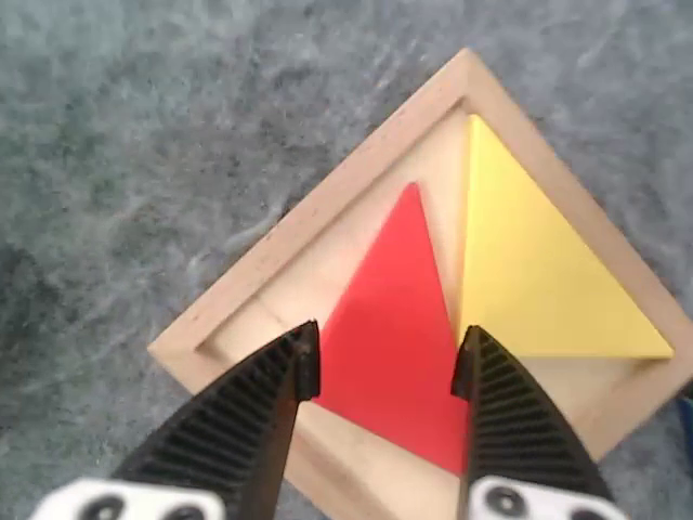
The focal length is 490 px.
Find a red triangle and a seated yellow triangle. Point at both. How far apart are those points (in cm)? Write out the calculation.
Red triangle: pixel (388, 352), depth ~ 15.0 cm
Seated yellow triangle: pixel (537, 287), depth ~ 14.7 cm
Gap across the image ~ 4.8 cm
Depth gap = 15.0 - 14.7 = 0.3 cm
Total distance = sqrt(gap across the image**2 + depth gap**2) = sqrt(4.8**2 + 0.3**2) = 4.8 cm
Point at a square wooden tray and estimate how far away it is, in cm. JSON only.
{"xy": [289, 281], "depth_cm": 14.8}
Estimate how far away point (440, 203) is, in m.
0.15
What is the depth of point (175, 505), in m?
0.07
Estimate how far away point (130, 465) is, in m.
0.08
